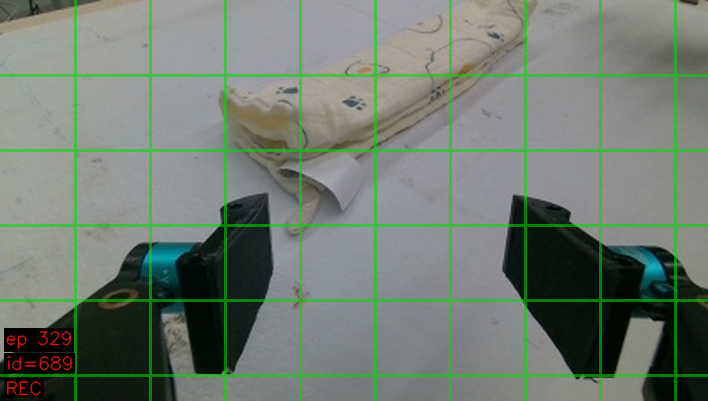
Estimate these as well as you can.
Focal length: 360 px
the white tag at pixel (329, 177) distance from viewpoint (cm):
18.9
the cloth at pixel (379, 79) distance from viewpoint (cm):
24.0
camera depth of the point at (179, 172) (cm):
20.6
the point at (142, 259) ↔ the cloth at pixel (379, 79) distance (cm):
19.8
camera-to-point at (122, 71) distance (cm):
27.6
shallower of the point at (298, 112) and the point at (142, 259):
point at (142, 259)
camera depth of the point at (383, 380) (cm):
13.6
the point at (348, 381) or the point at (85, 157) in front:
point at (348, 381)
